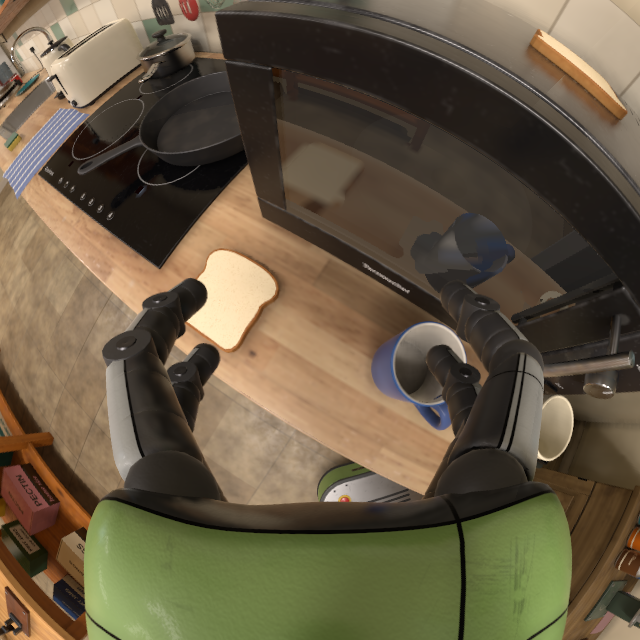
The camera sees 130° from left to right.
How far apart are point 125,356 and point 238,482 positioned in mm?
1306

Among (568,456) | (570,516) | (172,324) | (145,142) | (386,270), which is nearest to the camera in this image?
(172,324)

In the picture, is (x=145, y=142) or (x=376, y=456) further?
(x=145, y=142)

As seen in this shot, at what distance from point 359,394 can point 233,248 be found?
251 mm

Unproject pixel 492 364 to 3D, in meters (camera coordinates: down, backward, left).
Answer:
(0.014, -0.077, -0.054)

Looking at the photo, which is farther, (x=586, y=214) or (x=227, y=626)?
(x=586, y=214)

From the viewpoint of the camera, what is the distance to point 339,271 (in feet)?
1.19

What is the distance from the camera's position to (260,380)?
0.33m

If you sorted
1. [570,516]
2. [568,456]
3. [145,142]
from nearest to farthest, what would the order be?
[145,142], [570,516], [568,456]

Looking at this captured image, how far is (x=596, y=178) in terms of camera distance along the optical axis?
3.11 inches

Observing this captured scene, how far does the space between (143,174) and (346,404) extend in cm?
49.7

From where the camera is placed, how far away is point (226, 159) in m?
0.39

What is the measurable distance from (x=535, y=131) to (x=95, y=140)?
2.526 ft

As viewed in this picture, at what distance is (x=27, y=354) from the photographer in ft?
3.78

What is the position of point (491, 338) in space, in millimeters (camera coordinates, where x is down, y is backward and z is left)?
(6, -82, -57)

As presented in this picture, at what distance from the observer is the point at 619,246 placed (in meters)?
0.09

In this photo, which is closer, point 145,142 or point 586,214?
point 586,214

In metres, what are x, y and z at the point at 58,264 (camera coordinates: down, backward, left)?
(-0.370, -1.290, 1.743)

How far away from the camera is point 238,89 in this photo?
0.16m

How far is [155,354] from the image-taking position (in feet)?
0.25

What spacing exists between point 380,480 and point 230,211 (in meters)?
0.98

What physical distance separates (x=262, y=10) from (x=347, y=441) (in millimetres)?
401

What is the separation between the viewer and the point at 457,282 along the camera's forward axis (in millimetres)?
120
